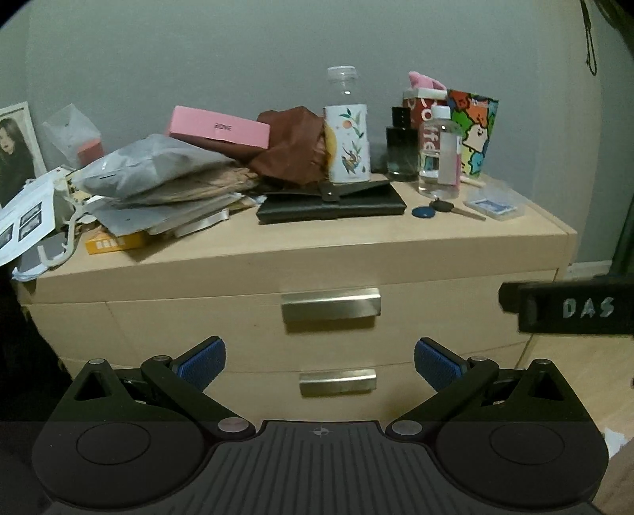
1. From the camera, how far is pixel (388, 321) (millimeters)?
310 mm
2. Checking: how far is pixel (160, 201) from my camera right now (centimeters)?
27.9 cm
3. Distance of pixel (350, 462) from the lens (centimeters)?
4.9 cm
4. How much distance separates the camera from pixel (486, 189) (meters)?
0.383 m
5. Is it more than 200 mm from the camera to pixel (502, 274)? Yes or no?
yes
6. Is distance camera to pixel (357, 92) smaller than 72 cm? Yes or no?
yes
